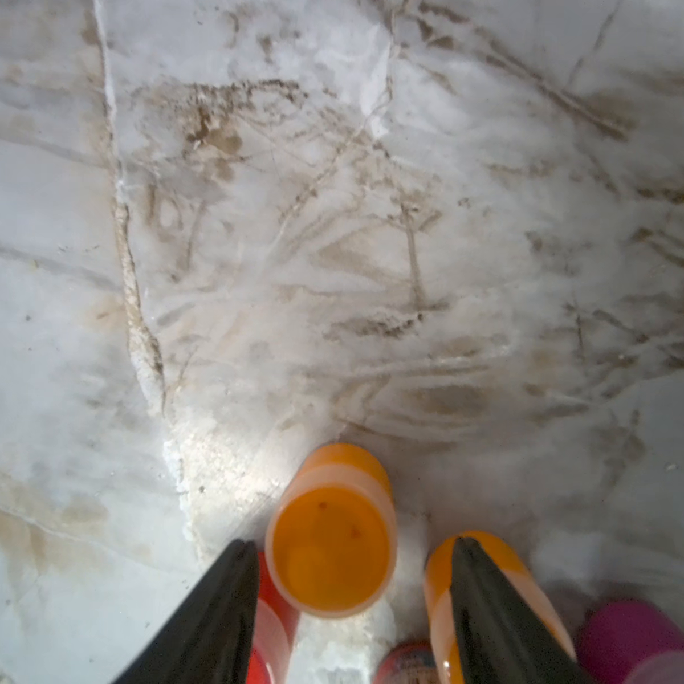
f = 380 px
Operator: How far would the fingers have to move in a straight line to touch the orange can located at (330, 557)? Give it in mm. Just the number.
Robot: 9
